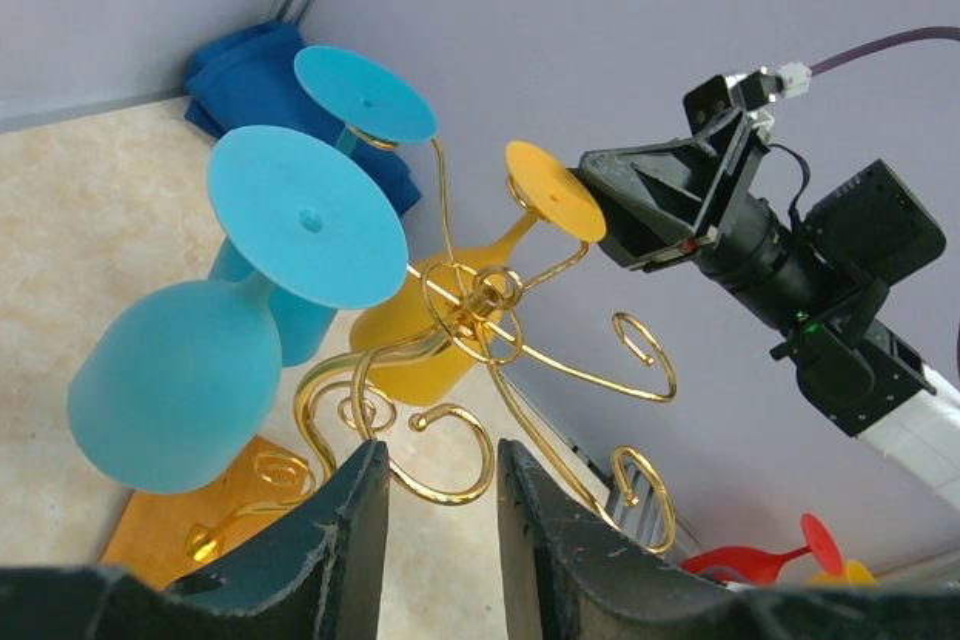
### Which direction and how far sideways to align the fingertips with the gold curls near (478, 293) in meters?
right: 0.016 m

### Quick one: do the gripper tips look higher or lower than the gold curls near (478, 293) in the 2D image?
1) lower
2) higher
1) lower

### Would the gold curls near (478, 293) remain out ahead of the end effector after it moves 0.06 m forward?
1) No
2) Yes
2) Yes

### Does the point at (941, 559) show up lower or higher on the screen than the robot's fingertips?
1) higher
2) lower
2) lower

